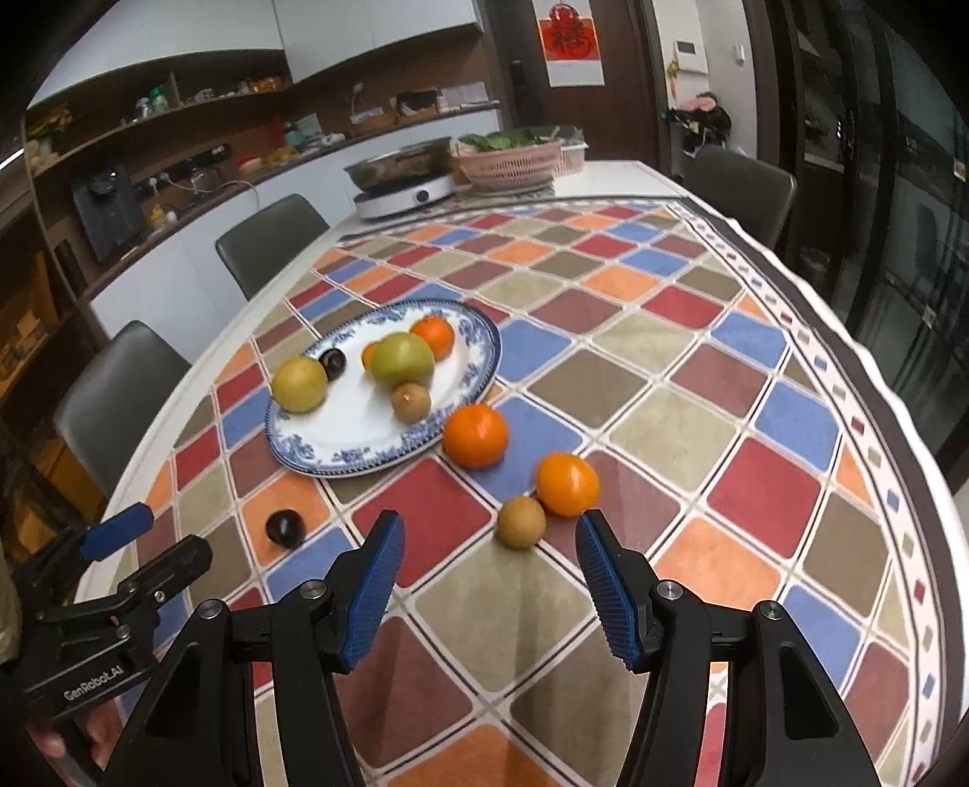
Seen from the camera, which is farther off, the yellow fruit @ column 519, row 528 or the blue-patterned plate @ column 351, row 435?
the blue-patterned plate
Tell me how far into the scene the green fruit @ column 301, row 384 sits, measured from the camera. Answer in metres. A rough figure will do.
It's roughly 0.27 m from the lens.
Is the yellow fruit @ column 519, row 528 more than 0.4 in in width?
yes
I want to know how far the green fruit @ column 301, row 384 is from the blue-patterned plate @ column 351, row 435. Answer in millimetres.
Estimated: 63 mm.
